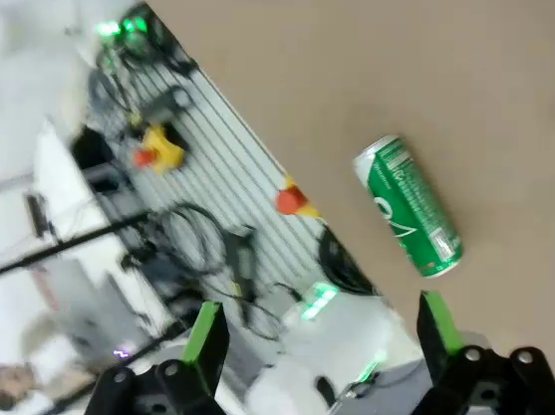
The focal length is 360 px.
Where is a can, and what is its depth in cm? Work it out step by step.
Pixel: (421, 227)
Opposite edges: (387, 221), (432, 193)
Size in pixels = sqrt((432 - 387)^2 + (221 - 193)^2) = 53 px
True size ≈ 4.9 cm
Depth = focal length * true size / size in pixels = 360 * 4.9 / 53 = 33.3 cm
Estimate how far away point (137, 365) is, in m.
0.71
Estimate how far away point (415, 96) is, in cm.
31.7
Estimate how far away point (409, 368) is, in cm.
56.3
